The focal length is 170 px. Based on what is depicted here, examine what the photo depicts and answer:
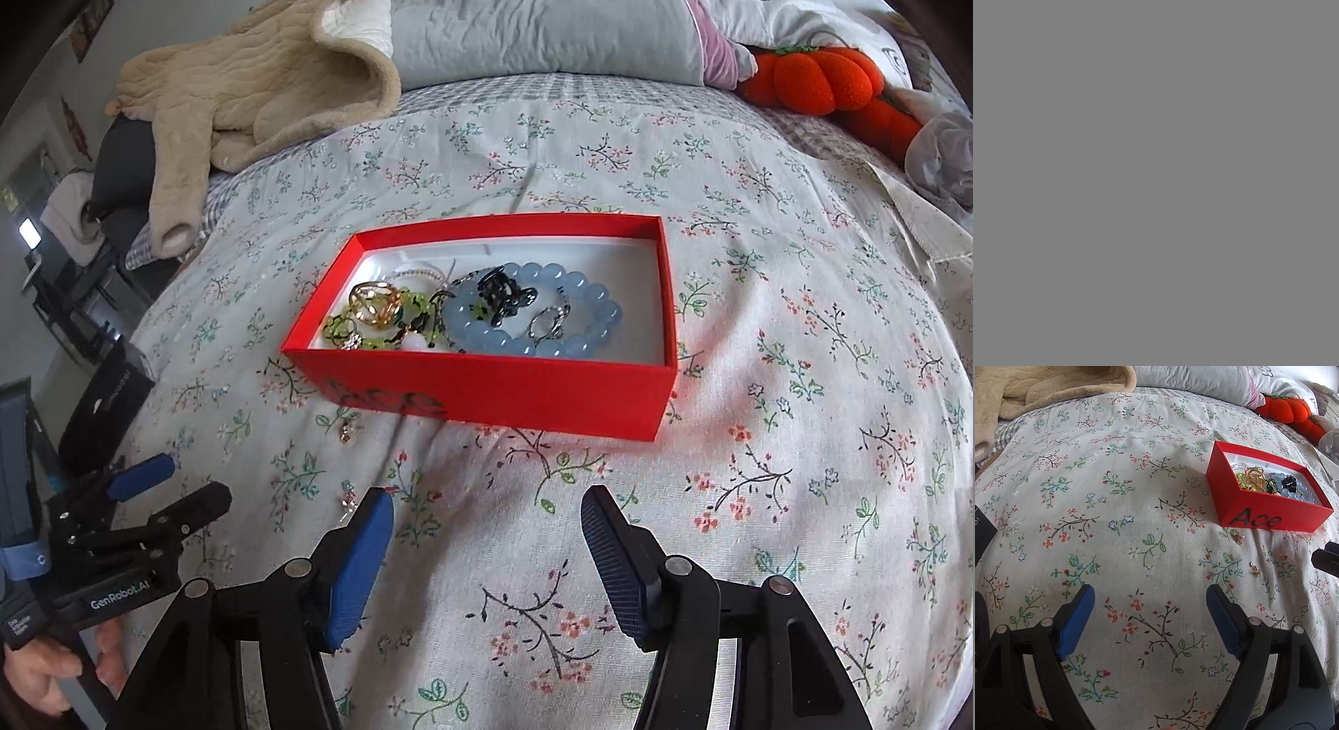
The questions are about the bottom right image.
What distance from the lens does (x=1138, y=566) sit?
0.475ft

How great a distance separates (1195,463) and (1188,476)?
34 millimetres

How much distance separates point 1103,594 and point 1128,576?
0.03 m

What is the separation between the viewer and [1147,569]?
0.14 m

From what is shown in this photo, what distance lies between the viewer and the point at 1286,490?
159mm

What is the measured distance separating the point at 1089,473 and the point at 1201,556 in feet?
0.55

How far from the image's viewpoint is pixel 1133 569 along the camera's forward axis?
143mm

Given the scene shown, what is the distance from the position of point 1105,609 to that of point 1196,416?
43.6 centimetres

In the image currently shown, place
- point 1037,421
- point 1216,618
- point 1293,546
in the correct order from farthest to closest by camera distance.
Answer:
point 1037,421
point 1293,546
point 1216,618

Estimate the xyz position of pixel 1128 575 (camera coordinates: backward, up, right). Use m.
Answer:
(-0.139, -0.023, -0.023)

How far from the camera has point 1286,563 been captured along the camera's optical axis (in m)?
0.16

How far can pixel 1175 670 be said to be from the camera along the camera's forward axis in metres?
0.10

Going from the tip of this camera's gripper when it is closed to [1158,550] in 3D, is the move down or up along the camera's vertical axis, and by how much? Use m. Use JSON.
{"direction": "up", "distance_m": 0.029}

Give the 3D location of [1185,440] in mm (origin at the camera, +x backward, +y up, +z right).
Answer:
(-276, 201, 56)

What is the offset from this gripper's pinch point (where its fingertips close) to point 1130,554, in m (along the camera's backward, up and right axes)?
(-0.016, 0.025, -0.017)

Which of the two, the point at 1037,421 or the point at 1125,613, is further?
the point at 1037,421

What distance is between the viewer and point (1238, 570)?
0.505 ft

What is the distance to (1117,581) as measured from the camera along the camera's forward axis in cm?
13.5

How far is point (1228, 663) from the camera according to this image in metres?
0.11

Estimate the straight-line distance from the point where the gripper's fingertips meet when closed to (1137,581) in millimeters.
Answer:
12

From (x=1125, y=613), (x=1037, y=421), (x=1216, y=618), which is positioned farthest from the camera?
(x=1037, y=421)

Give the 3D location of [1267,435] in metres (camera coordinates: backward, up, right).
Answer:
(-0.333, 0.310, 0.318)

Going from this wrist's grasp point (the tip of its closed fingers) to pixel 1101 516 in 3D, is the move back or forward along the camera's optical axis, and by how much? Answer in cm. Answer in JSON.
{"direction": "forward", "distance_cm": 2.7}

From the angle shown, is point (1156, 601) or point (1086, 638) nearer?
point (1086, 638)

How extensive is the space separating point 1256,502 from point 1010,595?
0.808 feet

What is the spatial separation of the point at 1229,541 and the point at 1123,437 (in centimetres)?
24.6
